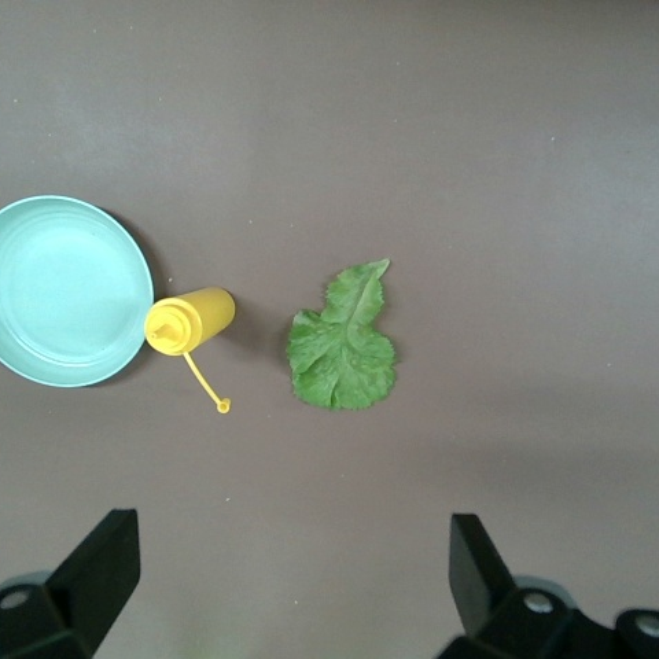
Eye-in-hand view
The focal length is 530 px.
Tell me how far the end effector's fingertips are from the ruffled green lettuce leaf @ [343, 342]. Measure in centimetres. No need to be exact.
Roughly 40 cm
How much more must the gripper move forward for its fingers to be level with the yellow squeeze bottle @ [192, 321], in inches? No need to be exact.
Roughly 11 in
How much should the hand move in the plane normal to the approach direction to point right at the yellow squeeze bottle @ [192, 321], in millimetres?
Left: 100 mm / up: 37 mm
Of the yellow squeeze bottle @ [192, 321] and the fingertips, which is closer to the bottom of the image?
The fingertips
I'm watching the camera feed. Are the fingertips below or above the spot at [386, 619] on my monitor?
Above
